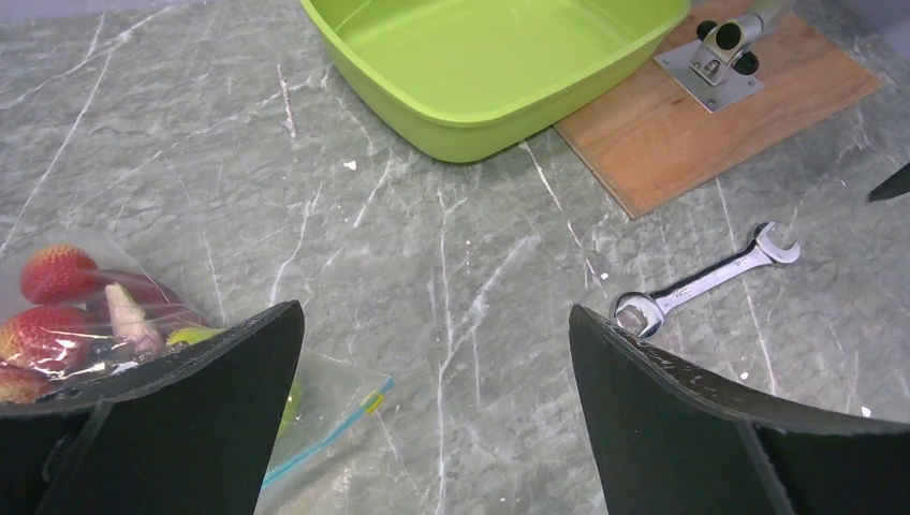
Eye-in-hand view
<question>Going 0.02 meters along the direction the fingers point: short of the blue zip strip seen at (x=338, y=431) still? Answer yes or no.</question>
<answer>yes</answer>
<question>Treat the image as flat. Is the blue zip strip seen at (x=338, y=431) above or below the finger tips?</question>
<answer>below</answer>
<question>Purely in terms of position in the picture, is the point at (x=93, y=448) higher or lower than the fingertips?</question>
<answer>lower</answer>
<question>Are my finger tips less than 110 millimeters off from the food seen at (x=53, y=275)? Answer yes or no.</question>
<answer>no</answer>
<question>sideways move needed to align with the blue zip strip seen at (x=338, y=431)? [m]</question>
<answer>left 0.077 meters</answer>
